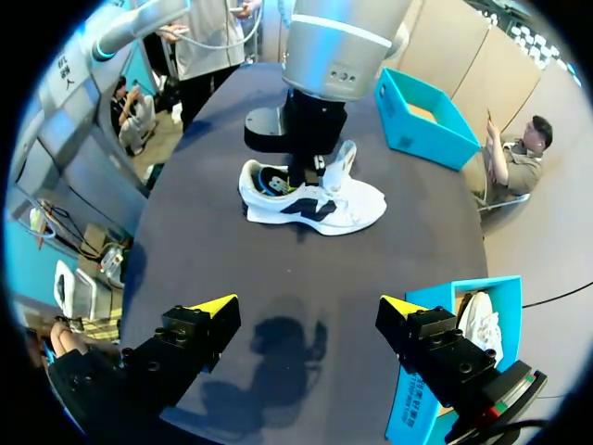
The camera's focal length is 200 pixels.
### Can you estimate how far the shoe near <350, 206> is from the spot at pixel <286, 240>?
13.9 cm.

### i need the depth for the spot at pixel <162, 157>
135.1 cm.

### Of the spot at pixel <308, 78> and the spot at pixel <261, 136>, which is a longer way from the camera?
The spot at pixel <261, 136>.

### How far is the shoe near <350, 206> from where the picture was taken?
35.4 cm.

